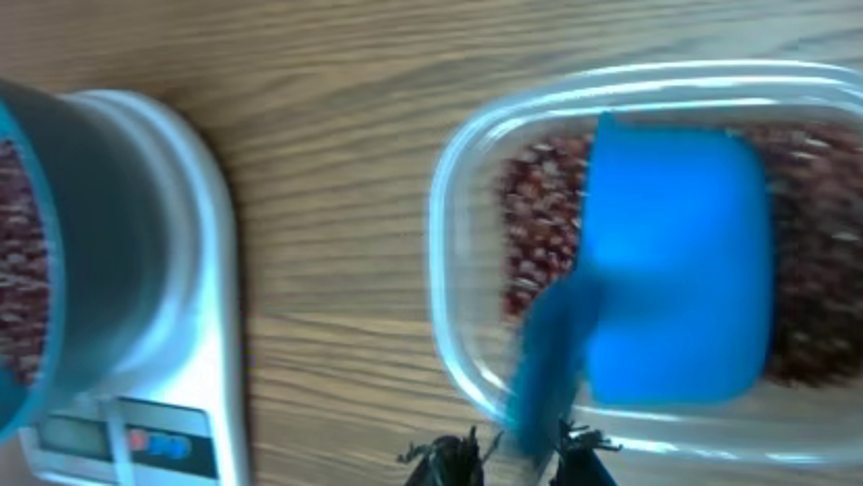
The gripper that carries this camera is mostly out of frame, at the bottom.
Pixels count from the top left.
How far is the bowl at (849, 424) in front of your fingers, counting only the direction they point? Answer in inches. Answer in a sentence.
Along the tool axis, the bowl at (849, 424) sits beyond the tool tip by 3.3 inches.
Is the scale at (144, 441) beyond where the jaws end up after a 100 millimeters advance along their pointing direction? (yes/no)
Yes.
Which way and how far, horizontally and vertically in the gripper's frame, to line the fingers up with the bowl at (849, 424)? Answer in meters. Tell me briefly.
Go 0.094 meters right and 0.063 meters down.
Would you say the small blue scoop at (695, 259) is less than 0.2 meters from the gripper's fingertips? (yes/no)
Yes.
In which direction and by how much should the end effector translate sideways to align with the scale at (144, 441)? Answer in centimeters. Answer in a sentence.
To line the gripper up with the scale at (144, 441), it needs to move 20.6 centimeters left.
